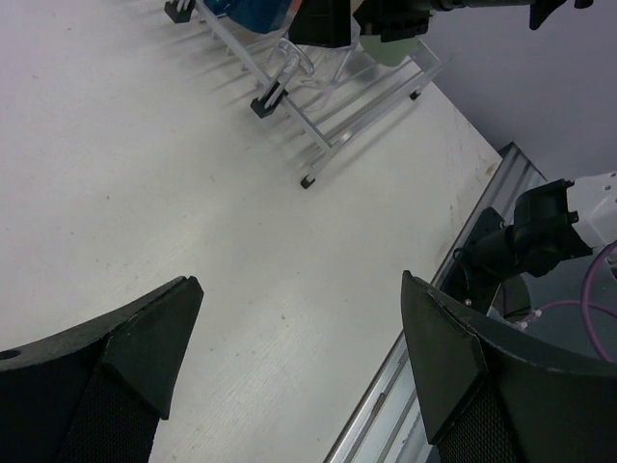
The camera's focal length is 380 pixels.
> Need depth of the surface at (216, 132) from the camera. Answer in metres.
Roughly 0.419 metres.
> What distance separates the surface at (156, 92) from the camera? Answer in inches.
The camera is 15.9 inches from the surface at (156, 92).
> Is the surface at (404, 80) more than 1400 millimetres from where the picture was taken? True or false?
False
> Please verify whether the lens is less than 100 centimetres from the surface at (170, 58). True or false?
True
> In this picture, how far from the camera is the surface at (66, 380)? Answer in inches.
About 3.0 inches from the camera.
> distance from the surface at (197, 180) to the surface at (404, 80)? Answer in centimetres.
About 41.3 centimetres, straight-line.
